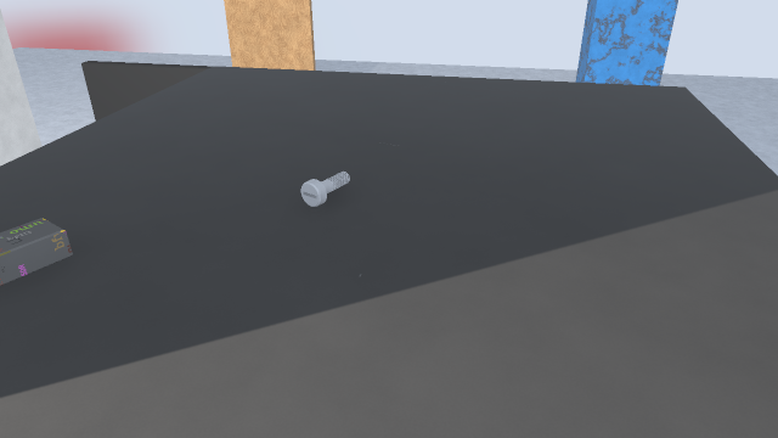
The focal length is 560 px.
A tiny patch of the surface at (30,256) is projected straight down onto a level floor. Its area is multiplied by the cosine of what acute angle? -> 90°
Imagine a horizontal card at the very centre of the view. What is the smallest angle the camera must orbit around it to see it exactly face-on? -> 62°
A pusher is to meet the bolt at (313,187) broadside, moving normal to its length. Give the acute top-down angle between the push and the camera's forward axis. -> 55°
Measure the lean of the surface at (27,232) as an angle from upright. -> 90°
